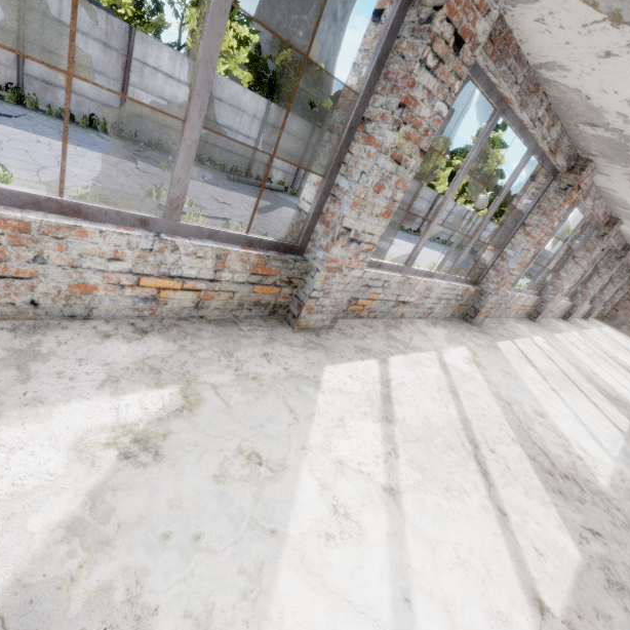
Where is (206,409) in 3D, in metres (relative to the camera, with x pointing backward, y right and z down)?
(-2.11, -0.70, 0.61)

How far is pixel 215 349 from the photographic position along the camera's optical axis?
2.65 metres

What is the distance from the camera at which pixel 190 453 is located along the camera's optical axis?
181 cm

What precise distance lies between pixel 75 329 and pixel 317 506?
1.94 m

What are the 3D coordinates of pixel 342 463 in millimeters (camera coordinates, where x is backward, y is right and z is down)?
(-2193, 183, 994)

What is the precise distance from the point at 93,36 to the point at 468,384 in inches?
643

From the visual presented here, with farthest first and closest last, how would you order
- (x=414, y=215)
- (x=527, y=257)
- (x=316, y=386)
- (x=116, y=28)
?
1. (x=414, y=215)
2. (x=116, y=28)
3. (x=527, y=257)
4. (x=316, y=386)

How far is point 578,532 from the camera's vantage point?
8.48 ft

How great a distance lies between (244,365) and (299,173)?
746 inches

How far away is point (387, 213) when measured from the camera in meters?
3.18

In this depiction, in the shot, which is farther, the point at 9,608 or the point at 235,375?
the point at 235,375

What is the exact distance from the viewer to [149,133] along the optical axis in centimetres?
1423

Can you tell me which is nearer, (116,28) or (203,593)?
(203,593)

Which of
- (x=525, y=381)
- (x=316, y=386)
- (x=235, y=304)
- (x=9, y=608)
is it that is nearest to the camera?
(x=9, y=608)

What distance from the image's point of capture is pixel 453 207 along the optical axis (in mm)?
30094

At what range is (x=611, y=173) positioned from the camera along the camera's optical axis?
5389mm

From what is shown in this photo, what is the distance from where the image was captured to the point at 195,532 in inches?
59.0

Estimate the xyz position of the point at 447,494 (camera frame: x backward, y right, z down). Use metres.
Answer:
(-2.35, 0.96, 1.29)

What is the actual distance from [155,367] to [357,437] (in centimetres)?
153

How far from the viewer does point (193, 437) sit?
6.24 feet

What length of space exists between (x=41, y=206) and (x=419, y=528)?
297 cm

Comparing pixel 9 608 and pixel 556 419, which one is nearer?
pixel 9 608

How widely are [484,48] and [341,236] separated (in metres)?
2.08
